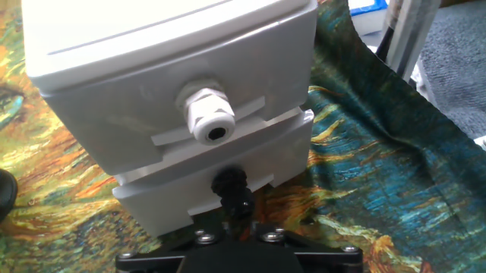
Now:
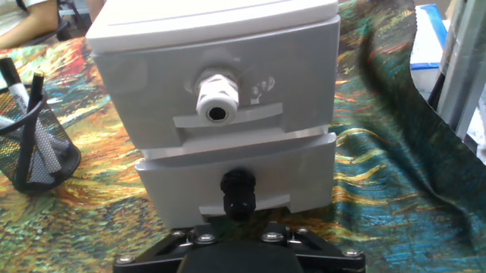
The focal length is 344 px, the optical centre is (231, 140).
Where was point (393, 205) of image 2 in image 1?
[359, 155]
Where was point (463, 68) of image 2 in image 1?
[412, 22]
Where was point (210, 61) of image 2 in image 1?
[191, 75]
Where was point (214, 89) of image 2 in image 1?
[208, 108]
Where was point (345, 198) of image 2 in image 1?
[316, 160]
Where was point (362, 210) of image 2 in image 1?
[334, 167]
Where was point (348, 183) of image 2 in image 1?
[315, 144]
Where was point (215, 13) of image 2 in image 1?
[183, 16]
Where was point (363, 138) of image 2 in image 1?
[316, 96]
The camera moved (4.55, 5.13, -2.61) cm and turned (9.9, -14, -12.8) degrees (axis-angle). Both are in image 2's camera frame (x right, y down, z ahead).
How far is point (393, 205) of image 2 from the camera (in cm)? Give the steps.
In image 1: (359, 155)
Lens distortion: small
With the camera's turn undone = (359, 155) rotated by (-9.9, 14, 12.8) degrees = (457, 265)
Parallax in x = 457 - 393 = 64 px
Pixels from centre = 457 - 231 = 226 px
Depth = (focal length * move right - pixels from centre * move ahead) / parallax = (344 * 4.55 - 226 * (-2.61)) / 64 = (1565.2 - (-589.86)) / 64 = 2155.06 / 64 = 33.7 cm
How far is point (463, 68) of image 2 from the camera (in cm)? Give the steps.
In image 1: (412, 22)
Lens distortion: too large to triangulate
Depth ~ 28.8 cm
